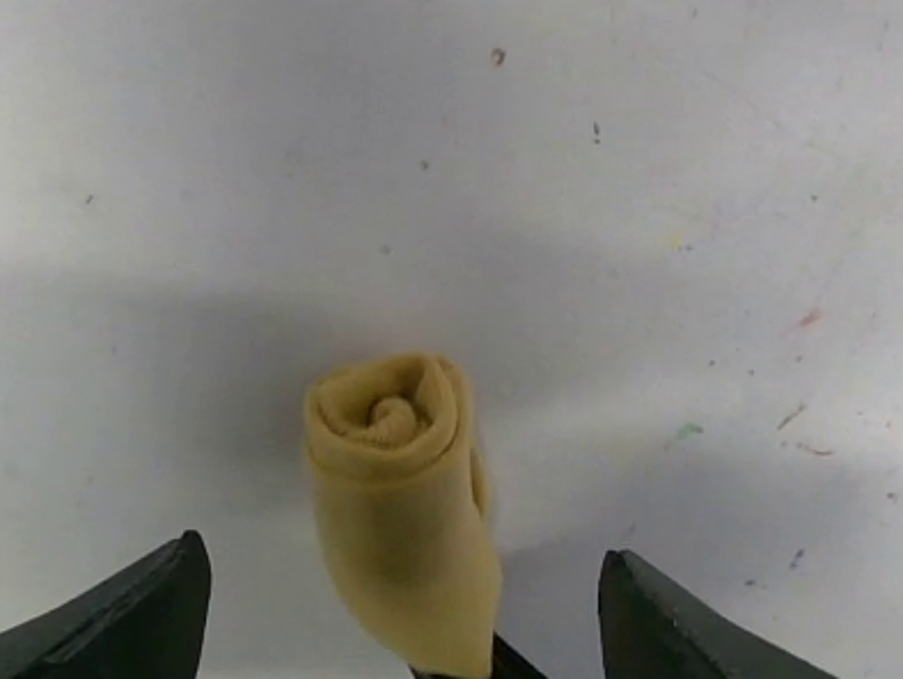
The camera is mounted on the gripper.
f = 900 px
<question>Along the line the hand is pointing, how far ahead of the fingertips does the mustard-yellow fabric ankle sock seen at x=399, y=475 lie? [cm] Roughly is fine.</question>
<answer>The mustard-yellow fabric ankle sock seen at x=399, y=475: 2 centimeters.</answer>
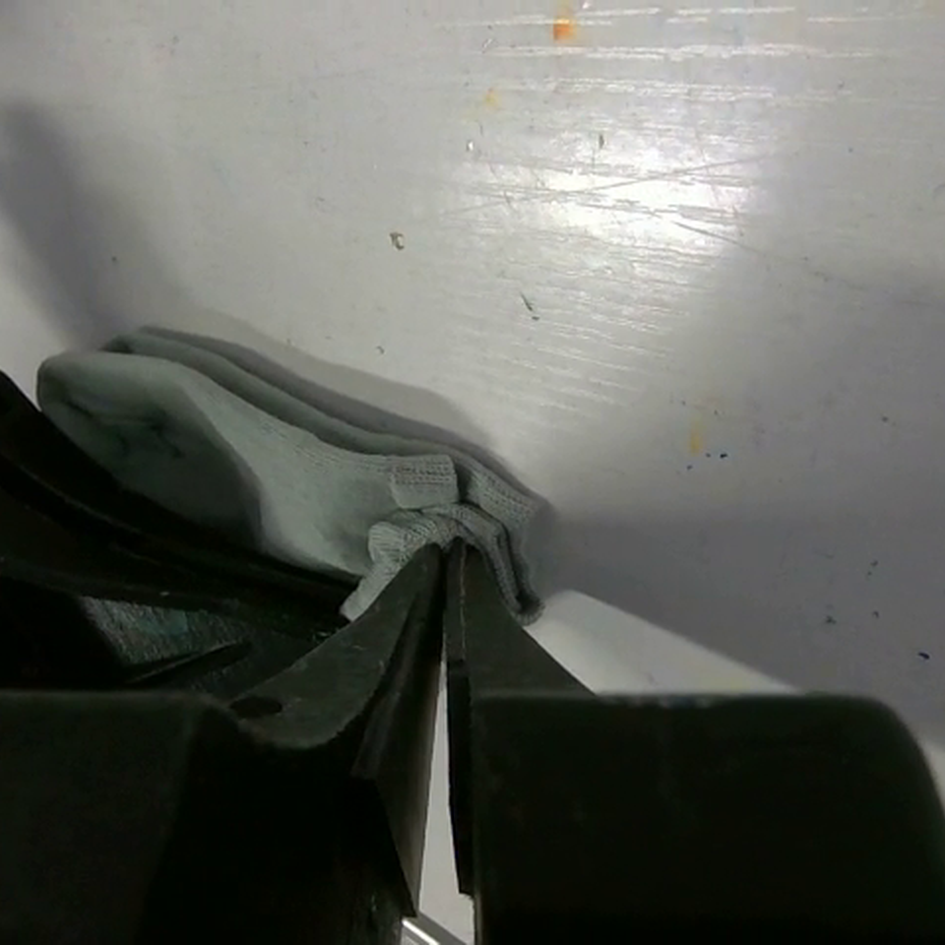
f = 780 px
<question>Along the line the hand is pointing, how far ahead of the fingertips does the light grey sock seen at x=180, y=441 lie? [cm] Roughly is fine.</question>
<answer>The light grey sock seen at x=180, y=441: 4 centimeters.</answer>
